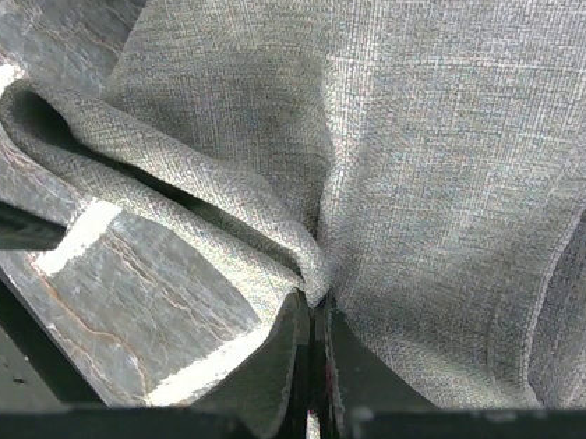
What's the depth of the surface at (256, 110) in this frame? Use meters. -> The depth is 0.146 meters.
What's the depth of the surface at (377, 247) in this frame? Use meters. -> The depth is 0.140 meters.
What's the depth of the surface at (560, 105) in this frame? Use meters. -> The depth is 0.117 meters.
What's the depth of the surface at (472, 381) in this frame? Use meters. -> The depth is 0.132 meters.
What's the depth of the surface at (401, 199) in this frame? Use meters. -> The depth is 0.134 meters.
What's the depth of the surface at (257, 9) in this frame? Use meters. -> The depth is 0.134 meters.
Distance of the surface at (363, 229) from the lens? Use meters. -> Depth: 0.138 meters.
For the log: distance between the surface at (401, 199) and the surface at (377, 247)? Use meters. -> My estimate is 0.014 meters.
